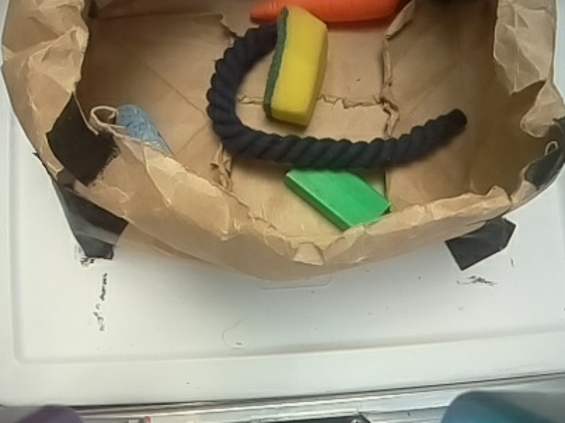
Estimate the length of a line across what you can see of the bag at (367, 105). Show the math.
Actual size ≈ 23.1 cm
Edges: (13, 105), (562, 105)
Apparent size = 562 − 13 = 549 px
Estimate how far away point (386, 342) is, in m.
0.286
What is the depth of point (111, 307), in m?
0.292
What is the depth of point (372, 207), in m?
0.281
